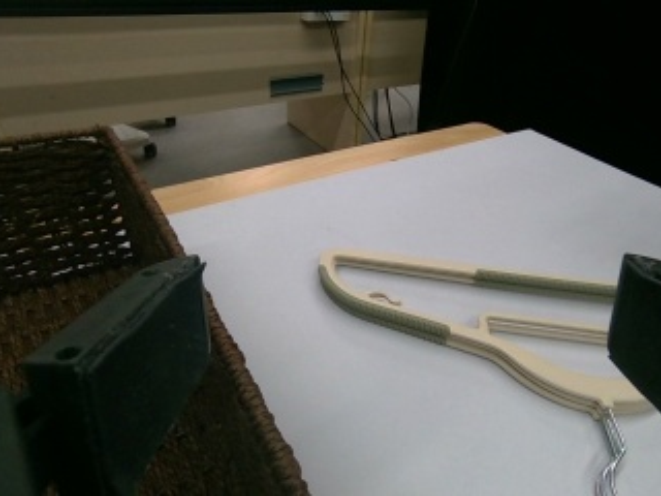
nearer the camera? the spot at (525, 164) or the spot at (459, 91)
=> The spot at (525, 164)
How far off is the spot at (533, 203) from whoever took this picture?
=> 51.0 centimetres
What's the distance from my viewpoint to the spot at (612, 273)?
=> 40.7 centimetres
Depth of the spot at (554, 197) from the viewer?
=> 52.4 centimetres
